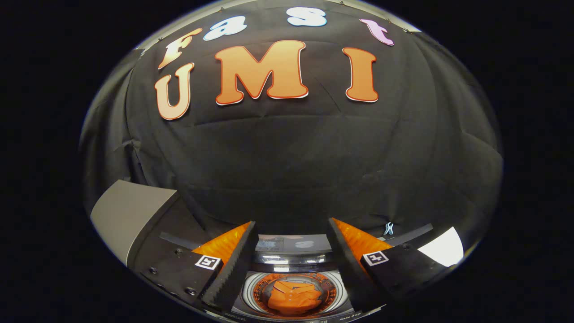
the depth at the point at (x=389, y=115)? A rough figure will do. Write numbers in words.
five hundred fifty-seven millimetres
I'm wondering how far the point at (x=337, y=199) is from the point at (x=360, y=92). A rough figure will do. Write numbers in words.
six hundred thirty-seven millimetres
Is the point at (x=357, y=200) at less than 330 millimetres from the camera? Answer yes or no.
no
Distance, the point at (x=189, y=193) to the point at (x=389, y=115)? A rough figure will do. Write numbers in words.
one thousand two hundred forty-seven millimetres
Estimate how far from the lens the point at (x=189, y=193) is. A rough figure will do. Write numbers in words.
seven hundred thirty-three millimetres
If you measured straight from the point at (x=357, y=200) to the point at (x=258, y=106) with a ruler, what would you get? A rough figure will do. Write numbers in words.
seven hundred seventy-four millimetres
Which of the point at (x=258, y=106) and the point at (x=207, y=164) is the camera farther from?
the point at (x=207, y=164)
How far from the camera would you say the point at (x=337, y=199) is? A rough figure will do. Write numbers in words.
seven hundred forty-seven millimetres
